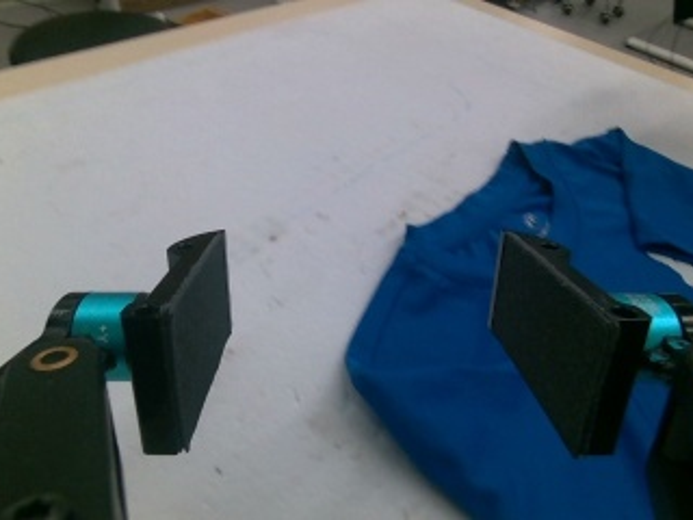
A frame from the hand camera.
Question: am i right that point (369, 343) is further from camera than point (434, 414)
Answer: Yes.

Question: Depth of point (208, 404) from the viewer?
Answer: 17.6 centimeters.

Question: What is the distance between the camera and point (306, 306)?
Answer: 21.4 centimeters.

